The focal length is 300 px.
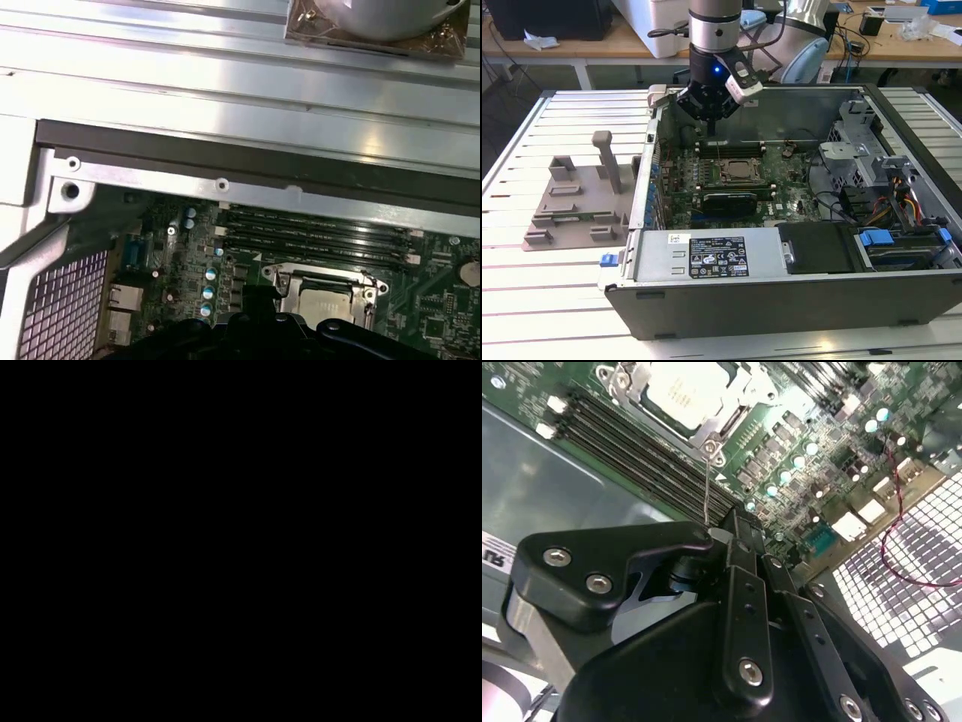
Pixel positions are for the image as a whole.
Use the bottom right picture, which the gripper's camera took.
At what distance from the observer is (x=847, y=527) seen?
0.22m

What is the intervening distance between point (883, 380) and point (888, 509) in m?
0.09

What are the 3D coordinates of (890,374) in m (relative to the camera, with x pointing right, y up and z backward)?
(0.112, 0.108, -0.192)

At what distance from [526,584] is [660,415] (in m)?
0.17

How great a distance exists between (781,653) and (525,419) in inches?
9.07

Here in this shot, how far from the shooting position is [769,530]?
0.26 metres

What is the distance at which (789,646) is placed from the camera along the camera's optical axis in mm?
87

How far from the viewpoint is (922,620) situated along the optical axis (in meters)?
0.16

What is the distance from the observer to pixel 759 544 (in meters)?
0.14

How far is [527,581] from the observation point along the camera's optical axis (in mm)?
68

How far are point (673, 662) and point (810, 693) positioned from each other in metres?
0.03

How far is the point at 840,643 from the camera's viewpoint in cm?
10.2

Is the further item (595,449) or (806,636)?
(595,449)

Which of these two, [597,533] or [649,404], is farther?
[649,404]

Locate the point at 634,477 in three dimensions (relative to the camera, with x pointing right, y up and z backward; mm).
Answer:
(-67, 48, -229)

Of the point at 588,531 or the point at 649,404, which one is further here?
the point at 649,404

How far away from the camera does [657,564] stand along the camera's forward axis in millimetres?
100
